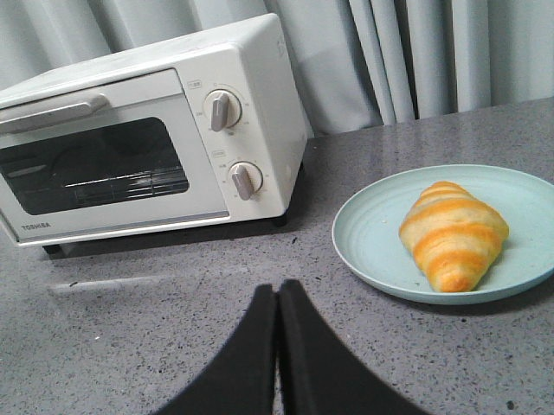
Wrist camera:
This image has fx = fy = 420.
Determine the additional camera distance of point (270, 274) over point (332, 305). Around 6.0 centimetres, I think.
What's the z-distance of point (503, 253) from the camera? Somewhere near 35.2 centimetres.
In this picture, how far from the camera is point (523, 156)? 48.8 centimetres.
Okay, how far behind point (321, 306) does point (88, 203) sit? That's about 14.6 centimetres.
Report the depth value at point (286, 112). Looks like 51.0 centimetres.
